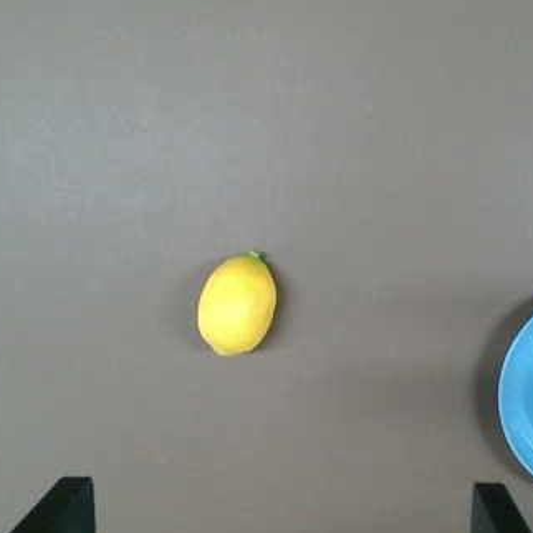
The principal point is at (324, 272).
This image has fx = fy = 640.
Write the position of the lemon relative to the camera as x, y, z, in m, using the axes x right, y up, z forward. (-0.072, -0.027, 0.529)
